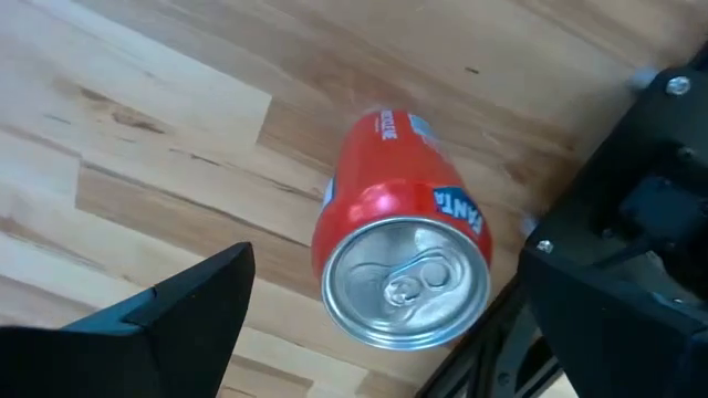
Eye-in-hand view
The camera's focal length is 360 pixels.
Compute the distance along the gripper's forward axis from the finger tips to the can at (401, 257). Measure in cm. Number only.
1.0
